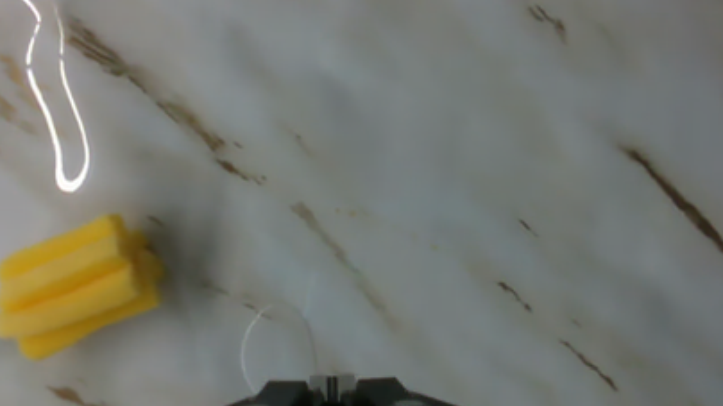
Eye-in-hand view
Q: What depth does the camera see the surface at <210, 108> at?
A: around 0.423 m
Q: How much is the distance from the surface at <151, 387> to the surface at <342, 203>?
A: around 0.139 m
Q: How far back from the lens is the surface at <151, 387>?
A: around 0.426 m
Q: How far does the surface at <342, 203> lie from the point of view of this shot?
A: around 0.426 m
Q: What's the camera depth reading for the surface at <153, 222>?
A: around 0.424 m
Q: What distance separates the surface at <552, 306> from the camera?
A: around 0.429 m
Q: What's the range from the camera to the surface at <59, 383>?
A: around 0.424 m
